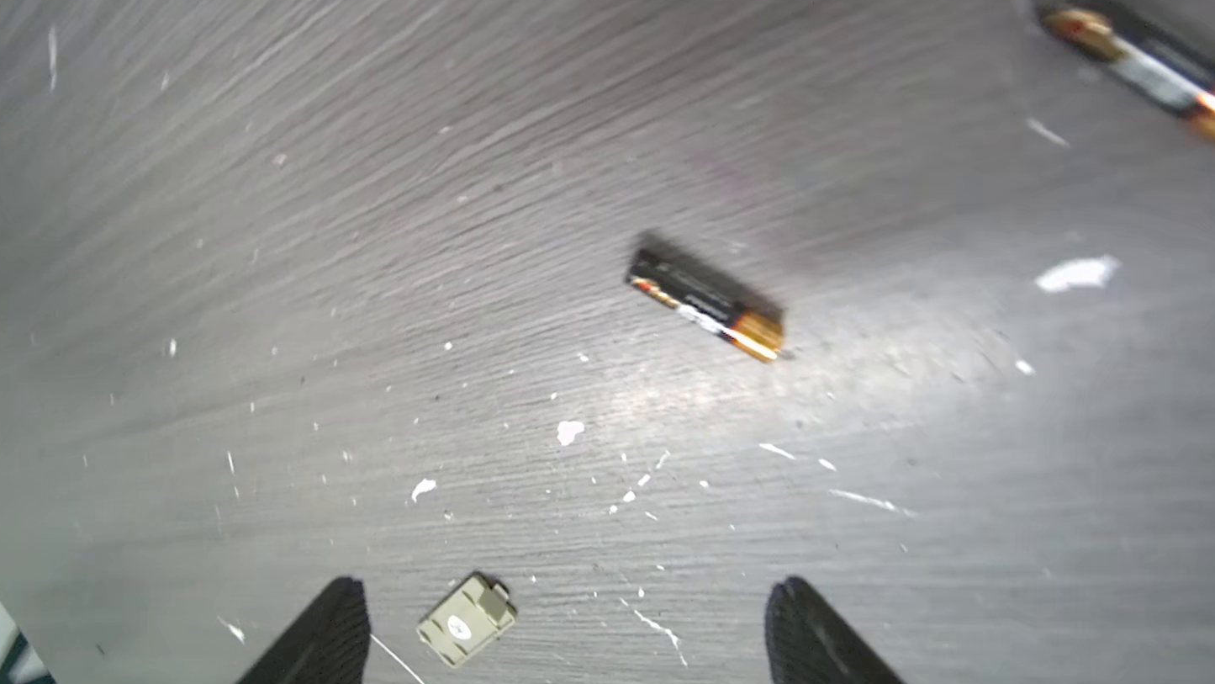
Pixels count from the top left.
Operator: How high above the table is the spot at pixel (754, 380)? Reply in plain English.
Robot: It's 0.0 cm up.
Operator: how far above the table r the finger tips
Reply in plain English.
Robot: The drop is 8.3 cm.
